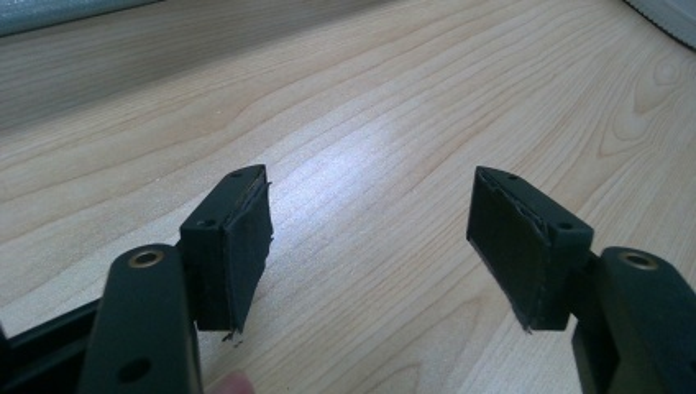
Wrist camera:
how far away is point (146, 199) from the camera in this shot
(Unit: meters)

approximately 0.129 m

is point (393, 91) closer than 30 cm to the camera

yes

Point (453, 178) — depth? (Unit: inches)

approximately 6.9 in

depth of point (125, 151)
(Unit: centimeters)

approximately 13.4 cm

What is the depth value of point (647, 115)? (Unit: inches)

approximately 10.1 in

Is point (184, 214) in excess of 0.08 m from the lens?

yes

